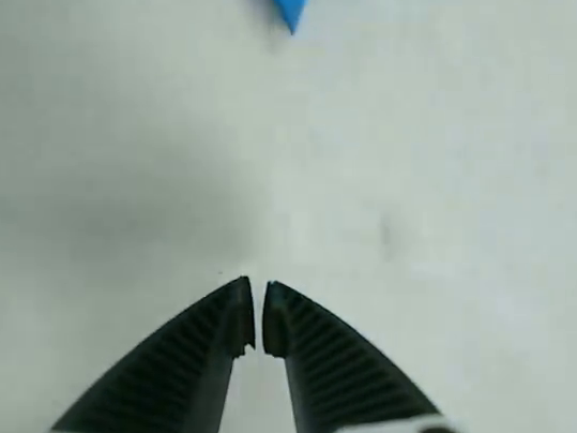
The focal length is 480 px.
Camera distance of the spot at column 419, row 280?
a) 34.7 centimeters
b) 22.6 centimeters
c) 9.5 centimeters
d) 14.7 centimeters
d
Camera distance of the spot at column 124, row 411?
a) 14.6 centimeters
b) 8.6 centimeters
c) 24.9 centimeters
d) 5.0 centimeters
b
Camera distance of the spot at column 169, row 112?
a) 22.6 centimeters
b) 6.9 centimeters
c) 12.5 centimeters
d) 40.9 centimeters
c
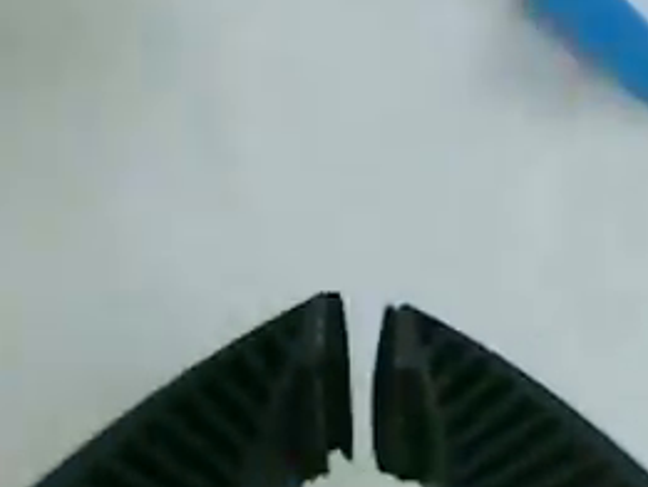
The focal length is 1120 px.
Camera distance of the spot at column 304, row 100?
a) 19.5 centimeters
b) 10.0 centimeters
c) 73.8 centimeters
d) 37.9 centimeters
a
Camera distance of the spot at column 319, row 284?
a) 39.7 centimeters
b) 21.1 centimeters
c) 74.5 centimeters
b
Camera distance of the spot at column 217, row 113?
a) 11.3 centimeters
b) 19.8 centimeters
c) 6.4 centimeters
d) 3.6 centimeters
b
